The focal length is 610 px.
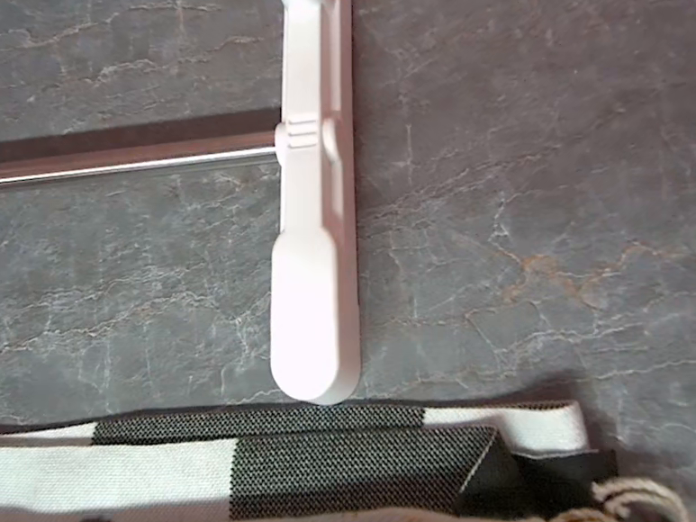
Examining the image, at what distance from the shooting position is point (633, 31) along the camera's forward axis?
1.029 ft

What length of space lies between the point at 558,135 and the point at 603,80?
3.8cm

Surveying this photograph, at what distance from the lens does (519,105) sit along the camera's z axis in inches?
12.53

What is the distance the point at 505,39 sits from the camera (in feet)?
1.08

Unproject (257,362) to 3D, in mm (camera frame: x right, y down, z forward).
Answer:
(-46, 47, 321)

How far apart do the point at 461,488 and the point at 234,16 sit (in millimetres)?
283

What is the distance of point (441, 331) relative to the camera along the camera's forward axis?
302 millimetres

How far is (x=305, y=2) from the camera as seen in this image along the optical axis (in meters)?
0.30

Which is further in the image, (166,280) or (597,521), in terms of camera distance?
(166,280)

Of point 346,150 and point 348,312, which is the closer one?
point 348,312

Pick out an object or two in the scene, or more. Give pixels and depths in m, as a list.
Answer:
- black-and-white checked cloth (331, 464): 0.292 m

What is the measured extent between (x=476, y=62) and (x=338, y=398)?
0.18 meters

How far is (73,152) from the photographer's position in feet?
1.23

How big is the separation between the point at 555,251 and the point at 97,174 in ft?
0.80

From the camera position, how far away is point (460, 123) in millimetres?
323

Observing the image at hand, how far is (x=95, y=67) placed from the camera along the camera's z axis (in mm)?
386

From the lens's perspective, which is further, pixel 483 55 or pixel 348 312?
pixel 483 55

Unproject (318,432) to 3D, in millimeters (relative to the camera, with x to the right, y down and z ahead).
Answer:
(-14, 75, 297)
